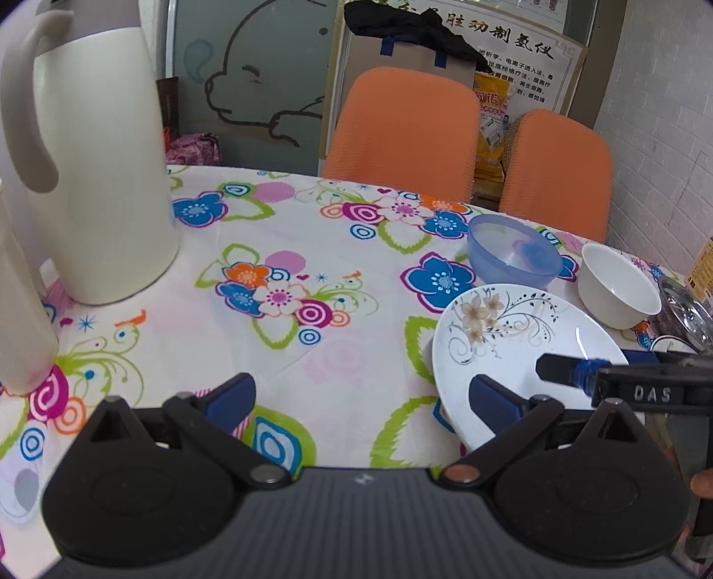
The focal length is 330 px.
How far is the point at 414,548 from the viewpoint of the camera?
1.61 inches

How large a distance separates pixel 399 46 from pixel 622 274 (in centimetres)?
93.2

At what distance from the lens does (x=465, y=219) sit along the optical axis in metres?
0.396

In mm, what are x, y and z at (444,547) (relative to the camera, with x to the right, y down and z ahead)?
(12, 40, 40)

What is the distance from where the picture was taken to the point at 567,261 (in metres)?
0.366

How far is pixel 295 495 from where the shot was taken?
0.052m

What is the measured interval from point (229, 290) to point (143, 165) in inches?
4.77

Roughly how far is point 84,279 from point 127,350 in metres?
0.074

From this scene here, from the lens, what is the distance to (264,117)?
1.227 meters

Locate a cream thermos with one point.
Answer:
(89,178)

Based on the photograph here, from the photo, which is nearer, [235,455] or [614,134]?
[235,455]

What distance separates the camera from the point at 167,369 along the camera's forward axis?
0.186 m

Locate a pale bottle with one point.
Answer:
[18, 312]

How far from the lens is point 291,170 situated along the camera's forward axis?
4.548 feet

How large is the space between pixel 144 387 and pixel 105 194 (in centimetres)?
13.2

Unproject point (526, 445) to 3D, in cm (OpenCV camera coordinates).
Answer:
(3.9, 3.7, 6.9)

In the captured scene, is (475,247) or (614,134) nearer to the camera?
(475,247)

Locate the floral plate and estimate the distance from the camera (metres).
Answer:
(526, 348), 0.242 metres

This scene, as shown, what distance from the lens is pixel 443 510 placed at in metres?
0.049
